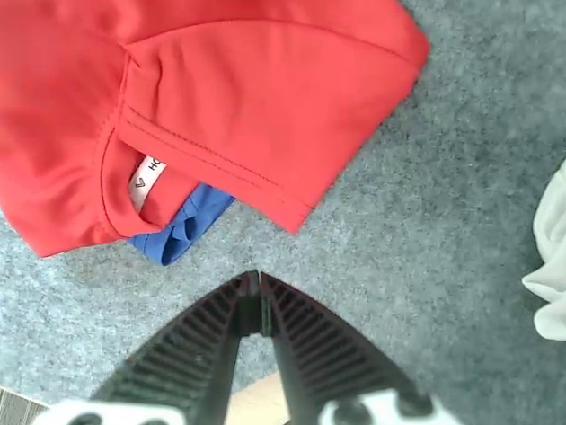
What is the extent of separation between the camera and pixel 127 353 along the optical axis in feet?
0.787

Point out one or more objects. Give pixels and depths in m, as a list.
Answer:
- red shirt [221, 104]: 0.178 m
- blue shirt [182, 232]: 0.214 m

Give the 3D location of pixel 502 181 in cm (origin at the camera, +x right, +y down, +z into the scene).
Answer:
(11.3, -1.6, 20.9)

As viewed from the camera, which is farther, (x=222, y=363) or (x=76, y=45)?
(x=76, y=45)

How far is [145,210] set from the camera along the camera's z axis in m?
0.201

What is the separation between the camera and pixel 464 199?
21.2cm

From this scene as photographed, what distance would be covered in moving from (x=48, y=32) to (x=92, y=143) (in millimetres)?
51

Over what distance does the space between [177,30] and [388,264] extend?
0.152 m

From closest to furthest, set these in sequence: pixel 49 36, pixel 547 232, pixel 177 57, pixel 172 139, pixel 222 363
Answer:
pixel 222 363
pixel 49 36
pixel 177 57
pixel 172 139
pixel 547 232

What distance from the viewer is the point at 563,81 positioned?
0.198 meters

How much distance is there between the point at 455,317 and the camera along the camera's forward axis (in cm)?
22.2

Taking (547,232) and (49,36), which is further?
(547,232)

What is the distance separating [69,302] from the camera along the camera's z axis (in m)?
0.237

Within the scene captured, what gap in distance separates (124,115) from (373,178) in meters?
0.123

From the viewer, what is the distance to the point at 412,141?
0.684ft

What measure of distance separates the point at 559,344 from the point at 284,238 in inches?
6.35

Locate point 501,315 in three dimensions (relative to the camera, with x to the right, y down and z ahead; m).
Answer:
(0.119, 0.056, 0.221)

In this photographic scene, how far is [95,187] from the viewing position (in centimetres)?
18.2
